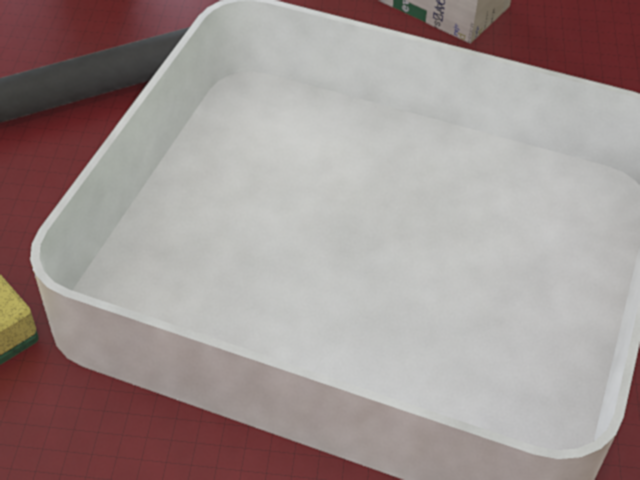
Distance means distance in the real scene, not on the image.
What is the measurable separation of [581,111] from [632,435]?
7.41 inches

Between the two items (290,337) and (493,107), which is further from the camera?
(493,107)

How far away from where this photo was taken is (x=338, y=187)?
58.6 cm

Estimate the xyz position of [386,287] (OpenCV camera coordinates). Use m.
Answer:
(0.035, 0.025, 0.540)

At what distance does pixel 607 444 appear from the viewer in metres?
0.42

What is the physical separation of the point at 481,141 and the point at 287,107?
11.8 centimetres

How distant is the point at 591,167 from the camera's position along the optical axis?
601mm

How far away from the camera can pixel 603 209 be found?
580mm

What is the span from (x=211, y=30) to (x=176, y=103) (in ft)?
0.17

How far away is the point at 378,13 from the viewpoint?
696 mm

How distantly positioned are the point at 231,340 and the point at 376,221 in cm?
11.0

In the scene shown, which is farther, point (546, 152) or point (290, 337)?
point (546, 152)

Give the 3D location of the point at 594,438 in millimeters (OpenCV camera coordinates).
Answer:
(128, 93, 484)

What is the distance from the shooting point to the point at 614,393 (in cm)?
45.5

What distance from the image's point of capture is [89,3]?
69.5 centimetres

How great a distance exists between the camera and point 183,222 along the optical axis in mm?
566

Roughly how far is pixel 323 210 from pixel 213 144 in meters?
0.08

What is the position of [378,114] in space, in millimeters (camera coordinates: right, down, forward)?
(35, -76, 626)

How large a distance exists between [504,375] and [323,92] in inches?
8.78

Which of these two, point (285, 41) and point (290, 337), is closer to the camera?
point (290, 337)

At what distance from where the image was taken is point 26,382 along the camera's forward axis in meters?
0.50
